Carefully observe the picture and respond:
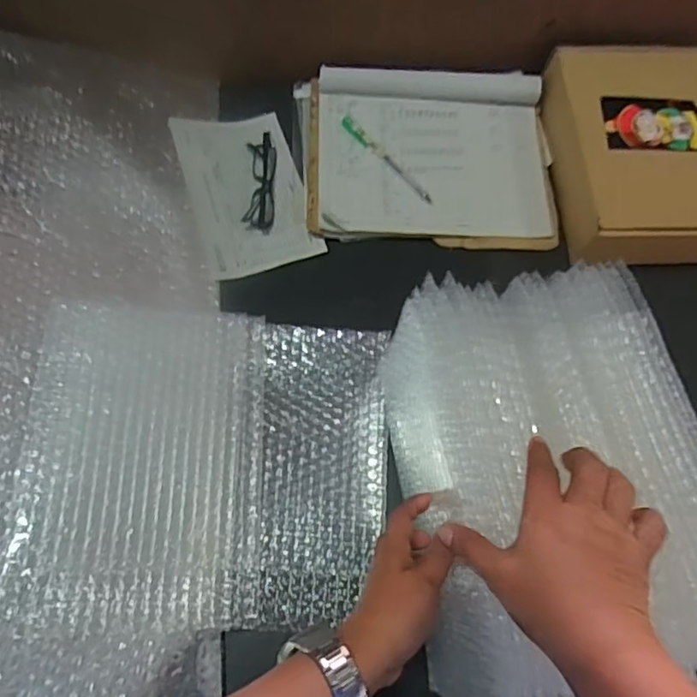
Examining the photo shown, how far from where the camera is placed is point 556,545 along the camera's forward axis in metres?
0.34

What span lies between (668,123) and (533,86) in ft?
0.55

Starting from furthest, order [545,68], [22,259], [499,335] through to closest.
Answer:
[545,68]
[22,259]
[499,335]

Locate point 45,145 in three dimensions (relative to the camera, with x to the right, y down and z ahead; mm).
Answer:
(-322, -216, 617)

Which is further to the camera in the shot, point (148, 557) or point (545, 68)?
point (545, 68)

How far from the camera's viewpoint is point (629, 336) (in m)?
0.46

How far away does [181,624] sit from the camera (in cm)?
49.4

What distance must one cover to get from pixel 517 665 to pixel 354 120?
610 millimetres

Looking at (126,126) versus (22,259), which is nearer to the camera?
(22,259)

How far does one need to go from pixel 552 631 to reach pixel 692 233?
492 mm

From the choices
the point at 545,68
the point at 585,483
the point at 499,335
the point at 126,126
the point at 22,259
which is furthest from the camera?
the point at 545,68

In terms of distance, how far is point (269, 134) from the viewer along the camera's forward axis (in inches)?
27.87

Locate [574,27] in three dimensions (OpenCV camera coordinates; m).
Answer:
(0.283, -0.402, 0.726)

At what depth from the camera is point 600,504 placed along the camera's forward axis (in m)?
0.35

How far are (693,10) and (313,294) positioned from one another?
1.912 ft

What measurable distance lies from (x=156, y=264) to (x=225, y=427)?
0.20m

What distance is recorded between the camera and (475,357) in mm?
439

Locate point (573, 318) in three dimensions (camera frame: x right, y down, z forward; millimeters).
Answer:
(177, -24, 457)

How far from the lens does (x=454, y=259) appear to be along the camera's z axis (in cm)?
67.9

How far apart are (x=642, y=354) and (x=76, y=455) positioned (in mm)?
484

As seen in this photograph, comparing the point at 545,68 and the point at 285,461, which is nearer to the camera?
the point at 285,461

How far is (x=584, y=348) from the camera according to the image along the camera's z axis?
450 mm

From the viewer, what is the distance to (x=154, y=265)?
619mm
